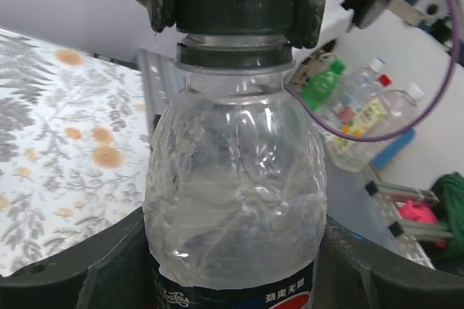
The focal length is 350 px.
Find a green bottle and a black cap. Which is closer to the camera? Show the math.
Green bottle: at (320, 86), depth ≈ 80.3 cm
Black cap: at (214, 4), depth ≈ 7.7 cm
Compare the depths: 7.7 < 80.3
Closer: black cap
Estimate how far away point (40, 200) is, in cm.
38.6
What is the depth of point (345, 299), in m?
0.079
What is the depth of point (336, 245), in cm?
9.1
